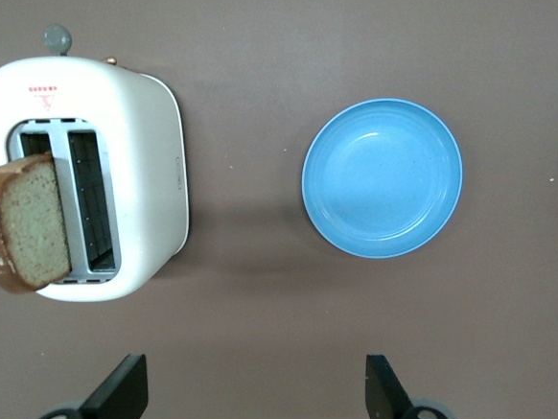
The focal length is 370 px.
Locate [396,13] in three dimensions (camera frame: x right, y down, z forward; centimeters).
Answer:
(13.8, -23.0, 44.1)

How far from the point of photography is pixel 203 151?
478mm

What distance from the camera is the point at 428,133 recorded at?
45.8 cm

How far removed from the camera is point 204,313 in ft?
1.73

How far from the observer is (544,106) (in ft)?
1.51

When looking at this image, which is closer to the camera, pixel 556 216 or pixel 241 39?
pixel 241 39

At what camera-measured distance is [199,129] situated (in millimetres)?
472

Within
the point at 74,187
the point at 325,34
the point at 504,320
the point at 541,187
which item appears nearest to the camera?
the point at 74,187

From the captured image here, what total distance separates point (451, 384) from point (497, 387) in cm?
7.0

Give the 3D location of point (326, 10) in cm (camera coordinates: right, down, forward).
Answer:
(5.6, -23.4, 44.1)

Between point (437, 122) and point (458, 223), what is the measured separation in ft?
0.47

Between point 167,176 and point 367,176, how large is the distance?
245 mm

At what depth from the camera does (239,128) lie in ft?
1.54

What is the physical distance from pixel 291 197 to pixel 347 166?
81 mm

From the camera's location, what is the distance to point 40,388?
1.830 feet

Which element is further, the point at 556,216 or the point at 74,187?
the point at 556,216

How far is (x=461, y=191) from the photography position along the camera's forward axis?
48.4 centimetres

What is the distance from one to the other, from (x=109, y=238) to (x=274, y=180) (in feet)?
0.69

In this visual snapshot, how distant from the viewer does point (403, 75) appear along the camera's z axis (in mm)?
455

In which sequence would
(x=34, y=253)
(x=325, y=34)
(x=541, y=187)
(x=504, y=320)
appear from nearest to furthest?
(x=34, y=253) < (x=325, y=34) < (x=541, y=187) < (x=504, y=320)

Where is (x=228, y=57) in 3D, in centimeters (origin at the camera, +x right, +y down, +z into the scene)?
(-6.1, -18.4, 45.4)

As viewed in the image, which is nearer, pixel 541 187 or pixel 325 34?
pixel 325 34

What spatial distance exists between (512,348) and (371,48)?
0.47m
